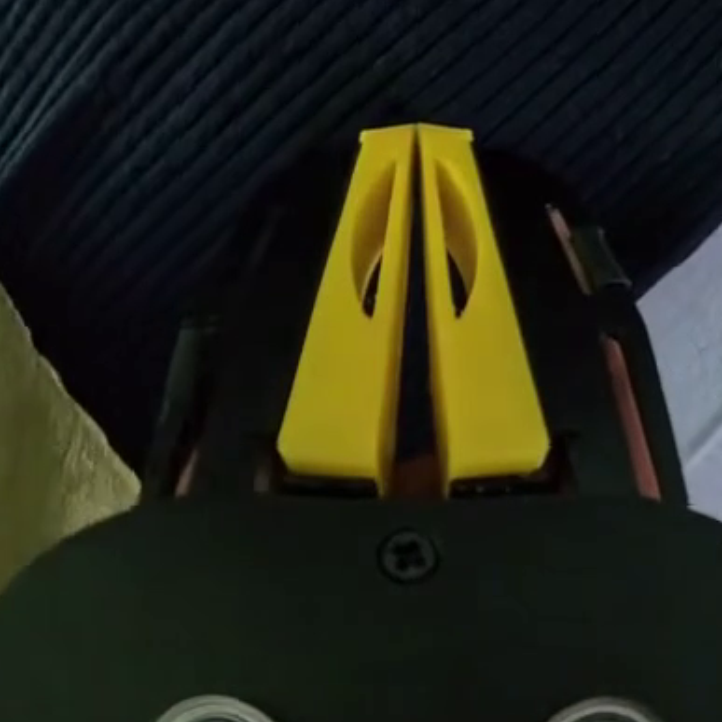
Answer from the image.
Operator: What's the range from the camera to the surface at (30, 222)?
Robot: It's roughly 0.197 meters from the lens.
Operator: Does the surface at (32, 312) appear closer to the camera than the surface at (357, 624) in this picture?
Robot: No
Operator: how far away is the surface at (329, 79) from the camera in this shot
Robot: It's about 0.167 meters away.
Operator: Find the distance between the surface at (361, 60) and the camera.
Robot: 0.163 meters from the camera.
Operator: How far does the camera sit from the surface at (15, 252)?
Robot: Its depth is about 0.204 meters.
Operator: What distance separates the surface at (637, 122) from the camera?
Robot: It's roughly 0.173 meters from the lens.
